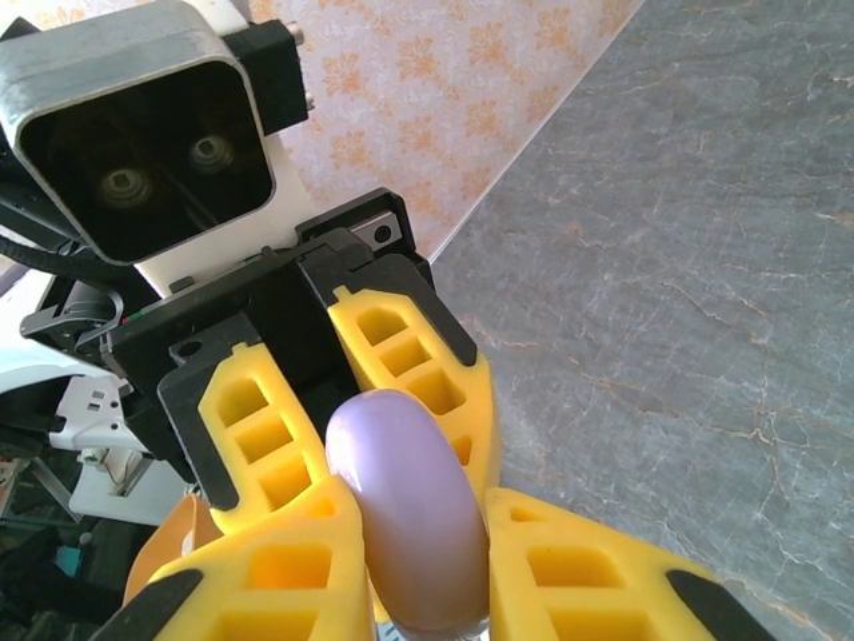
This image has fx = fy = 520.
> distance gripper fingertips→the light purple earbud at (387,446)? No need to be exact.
2 cm.
